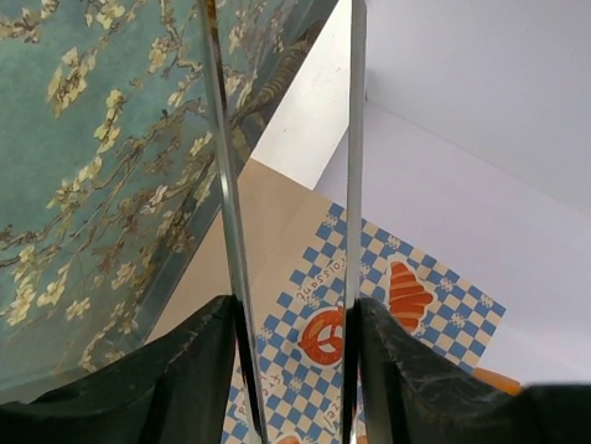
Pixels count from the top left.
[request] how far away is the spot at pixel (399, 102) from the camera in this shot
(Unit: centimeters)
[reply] 85.3 centimeters.
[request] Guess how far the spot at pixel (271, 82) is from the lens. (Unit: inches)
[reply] 17.1 inches.
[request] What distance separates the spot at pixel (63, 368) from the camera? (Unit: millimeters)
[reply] 353 millimeters.
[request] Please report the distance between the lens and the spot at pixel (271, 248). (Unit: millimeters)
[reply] 442 millimeters.
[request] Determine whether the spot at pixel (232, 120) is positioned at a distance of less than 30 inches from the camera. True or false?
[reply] True.
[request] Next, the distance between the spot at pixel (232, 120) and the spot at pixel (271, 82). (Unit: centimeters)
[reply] 5.9 centimeters.
